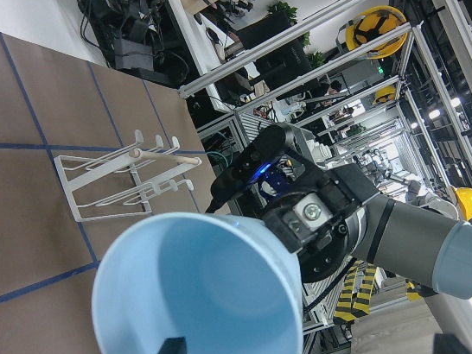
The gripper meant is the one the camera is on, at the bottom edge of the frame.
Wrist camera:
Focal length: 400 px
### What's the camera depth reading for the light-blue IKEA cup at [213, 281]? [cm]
Roughly 21.8 cm

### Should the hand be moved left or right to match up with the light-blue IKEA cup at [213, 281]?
Left

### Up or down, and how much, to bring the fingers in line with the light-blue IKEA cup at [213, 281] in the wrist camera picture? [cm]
Up 0.7 cm

